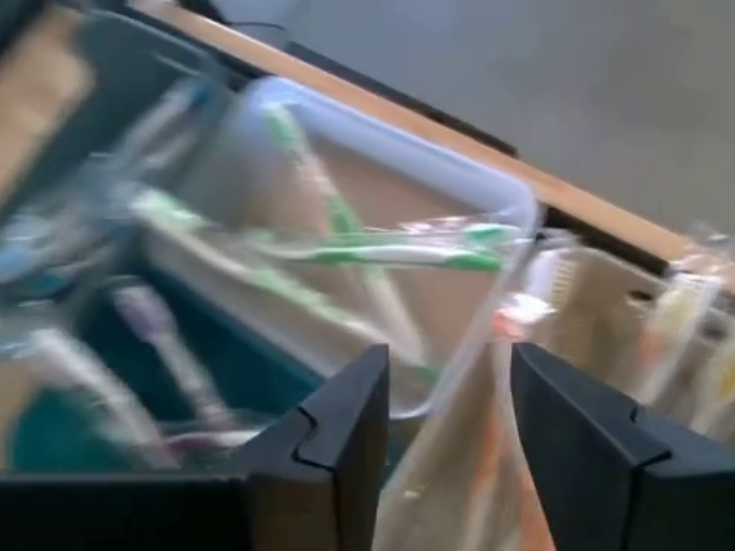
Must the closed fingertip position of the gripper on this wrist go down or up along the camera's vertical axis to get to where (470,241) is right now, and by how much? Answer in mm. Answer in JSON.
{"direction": "up", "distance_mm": 35}

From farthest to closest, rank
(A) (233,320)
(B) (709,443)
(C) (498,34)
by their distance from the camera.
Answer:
(C) (498,34)
(A) (233,320)
(B) (709,443)

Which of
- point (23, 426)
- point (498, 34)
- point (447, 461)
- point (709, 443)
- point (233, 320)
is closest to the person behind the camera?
point (709, 443)

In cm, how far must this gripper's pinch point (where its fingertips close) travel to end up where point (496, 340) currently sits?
9.2

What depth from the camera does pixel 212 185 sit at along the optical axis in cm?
29.1

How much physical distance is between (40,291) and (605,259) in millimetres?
359

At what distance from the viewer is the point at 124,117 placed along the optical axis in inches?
14.44

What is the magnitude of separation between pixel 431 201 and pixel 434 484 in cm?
16.3

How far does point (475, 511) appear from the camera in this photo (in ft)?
0.620

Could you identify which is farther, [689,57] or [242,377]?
[689,57]

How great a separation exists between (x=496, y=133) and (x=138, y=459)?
3.892 feet

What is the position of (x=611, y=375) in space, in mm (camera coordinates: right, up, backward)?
(98, -40, -190)

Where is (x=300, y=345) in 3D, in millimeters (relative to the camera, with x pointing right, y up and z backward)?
(-32, -34, -244)

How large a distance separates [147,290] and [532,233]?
0.197m

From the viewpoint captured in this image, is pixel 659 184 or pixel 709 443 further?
pixel 659 184

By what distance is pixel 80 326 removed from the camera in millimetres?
267

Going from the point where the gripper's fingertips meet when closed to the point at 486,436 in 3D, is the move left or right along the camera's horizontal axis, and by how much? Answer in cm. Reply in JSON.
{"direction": "right", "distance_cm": 2.7}

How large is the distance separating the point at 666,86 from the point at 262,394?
1.309 meters

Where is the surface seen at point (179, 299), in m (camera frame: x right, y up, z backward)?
(-0.097, -0.012, -0.267)

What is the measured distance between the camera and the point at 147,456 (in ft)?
0.849

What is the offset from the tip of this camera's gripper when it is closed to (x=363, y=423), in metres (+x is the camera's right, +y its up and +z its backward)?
(-0.021, -0.003, 0.036)

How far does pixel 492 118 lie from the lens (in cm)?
127.2

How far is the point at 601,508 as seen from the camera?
0.065 metres

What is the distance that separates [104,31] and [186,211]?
0.160 m

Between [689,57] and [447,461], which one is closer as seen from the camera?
[447,461]

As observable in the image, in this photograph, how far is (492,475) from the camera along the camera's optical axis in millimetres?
190

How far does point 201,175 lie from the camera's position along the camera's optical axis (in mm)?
287
